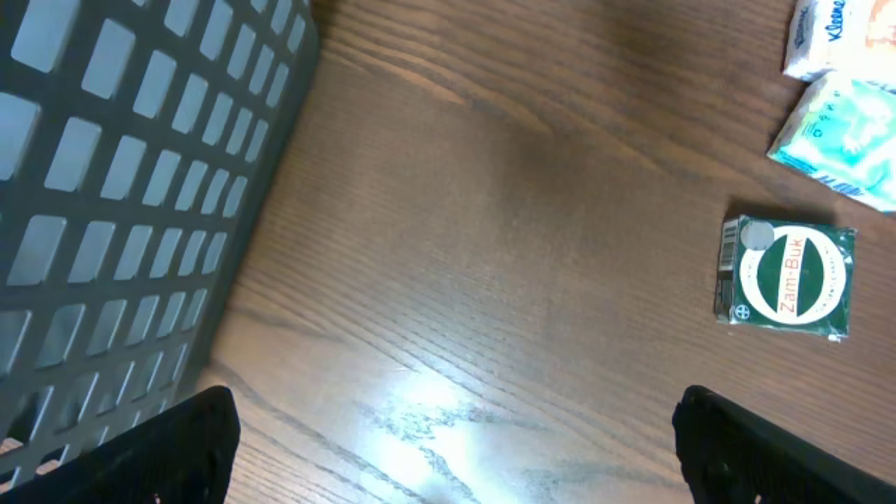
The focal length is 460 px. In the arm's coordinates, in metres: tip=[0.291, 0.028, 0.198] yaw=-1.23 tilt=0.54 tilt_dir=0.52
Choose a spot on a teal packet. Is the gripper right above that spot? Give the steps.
Teal packet: at (835, 142)
Where the gripper would land: (482, 328)
Offset right in the image ≈ 0.199 m
Offset up in the image ≈ 0.111 m
Image right, in the arm's axes = (cos(yaw), sin(yaw)) = (cos(-1.23), sin(-1.23)) = (0.334, -0.942)
Image up, in the arm's axes = (-sin(yaw), cos(yaw)) = (0.942, 0.334)
Move = offset right × image right + offset up × image up = 0.199 × (0.334, -0.942) + 0.111 × (0.942, 0.334) = (0.171, -0.150) m
Target = tip + move = (0.291, 0.028) + (0.171, -0.150) = (0.462, -0.122) m
Distance to move = √(0.171² + (-0.150)²) = 0.227 m
Lined up (within 0.02 m)? 0.227 ≥ 0.02, so no
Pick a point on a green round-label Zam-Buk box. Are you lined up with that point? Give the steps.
Green round-label Zam-Buk box: at (786, 259)
Where the gripper would land: (482, 328)
Offset right in the image ≈ 0.174 m
Offset up in the image ≈ 0.044 m
Image right, in the arm's axes = (cos(yaw), sin(yaw)) = (cos(-1.23), sin(-1.23)) = (0.334, -0.942)
Image up, in the arm's axes = (-sin(yaw), cos(yaw)) = (0.942, 0.334)
Move = offset right × image right + offset up × image up = 0.174 × (0.334, -0.942) + 0.044 × (0.942, 0.334) = (0.100, -0.149) m
Target = tip + move = (0.291, 0.028) + (0.100, -0.149) = (0.391, -0.121) m
Distance to move = √(0.100² + (-0.149)²) = 0.179 m
Lined up (within 0.02 m)? 0.179 ≥ 0.02, so no
